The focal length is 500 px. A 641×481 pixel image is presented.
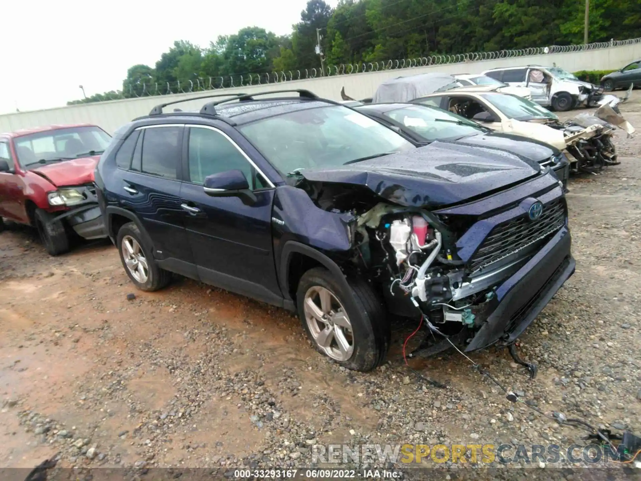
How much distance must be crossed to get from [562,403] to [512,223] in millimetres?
1118

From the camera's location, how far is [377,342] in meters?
3.29

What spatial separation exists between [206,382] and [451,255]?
203cm

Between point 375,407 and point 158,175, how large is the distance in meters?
2.95

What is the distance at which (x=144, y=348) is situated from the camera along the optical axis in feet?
14.3

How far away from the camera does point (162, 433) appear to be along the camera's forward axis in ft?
10.5

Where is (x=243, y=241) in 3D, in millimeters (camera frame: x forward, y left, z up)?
(3904, 603, -9)

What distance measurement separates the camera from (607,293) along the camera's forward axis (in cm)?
423

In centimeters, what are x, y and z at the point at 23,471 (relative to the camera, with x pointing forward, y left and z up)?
(304, 181, -141)

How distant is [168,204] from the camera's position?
179 inches

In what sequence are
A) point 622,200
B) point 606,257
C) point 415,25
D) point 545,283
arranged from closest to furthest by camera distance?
point 545,283
point 606,257
point 622,200
point 415,25

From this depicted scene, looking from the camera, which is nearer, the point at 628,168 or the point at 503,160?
the point at 503,160

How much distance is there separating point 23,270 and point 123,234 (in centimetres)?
261

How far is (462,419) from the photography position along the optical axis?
2.99 meters

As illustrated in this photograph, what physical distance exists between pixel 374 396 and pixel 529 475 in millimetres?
1049

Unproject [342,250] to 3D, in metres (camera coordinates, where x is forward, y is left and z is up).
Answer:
(3.17, -0.14, -0.06)

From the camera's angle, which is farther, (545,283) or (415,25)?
(415,25)

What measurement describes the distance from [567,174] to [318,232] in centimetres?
452

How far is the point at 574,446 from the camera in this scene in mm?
2680

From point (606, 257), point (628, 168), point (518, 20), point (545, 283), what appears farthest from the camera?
point (518, 20)

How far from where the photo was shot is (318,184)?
3375 millimetres

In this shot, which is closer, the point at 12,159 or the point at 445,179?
the point at 445,179

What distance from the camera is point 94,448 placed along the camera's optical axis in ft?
10.4
